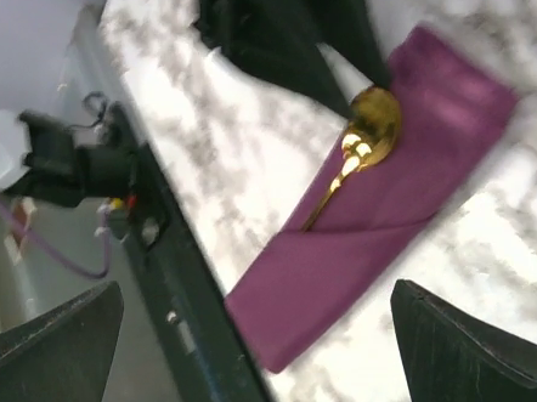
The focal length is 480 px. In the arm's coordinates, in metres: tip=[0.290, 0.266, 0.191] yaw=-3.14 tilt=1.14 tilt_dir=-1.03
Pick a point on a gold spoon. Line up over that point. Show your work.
Gold spoon: at (372, 135)
Where the gripper would land: (495, 266)
Gap right in the picture ≈ -0.063 m
Gap up in the picture ≈ 0.081 m
Picture right, in the arm's axes = (cos(yaw), sin(yaw)) = (cos(-3.14), sin(-3.14)) = (-1.000, -0.002)
Picture up, in the arm's axes = (-sin(yaw), cos(yaw)) = (0.002, -1.000)
Move = gap right × picture right + gap up × picture up = -0.063 × (-1.000, -0.002) + 0.081 × (0.002, -1.000) = (0.063, -0.081) m
New position = tip + move = (0.290, 0.266) + (0.063, -0.081) = (0.353, 0.185) m
Length of the move = √(0.063² + (-0.081)²) = 0.103 m
Already lined up (within 0.02 m)? 0.103 ≥ 0.02, so no
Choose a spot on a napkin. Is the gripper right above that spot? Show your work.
Napkin: at (304, 281)
Where the gripper would land: (495, 266)
Gap right in the picture ≈ -0.130 m
Gap up in the picture ≈ -0.014 m
Picture right, in the arm's axes = (cos(yaw), sin(yaw)) = (cos(-3.14), sin(-3.14)) = (-1.000, -0.002)
Picture up, in the arm's axes = (-sin(yaw), cos(yaw)) = (0.002, -1.000)
Move = gap right × picture right + gap up × picture up = -0.130 × (-1.000, -0.002) + (-0.014) × (0.002, -1.000) = (0.130, 0.014) m
New position = tip + move = (0.290, 0.266) + (0.130, 0.014) = (0.420, 0.280) m
Length of the move = √(0.130² + 0.014²) = 0.131 m
Lined up (within 0.02 m)? 0.131 ≥ 0.02, so no
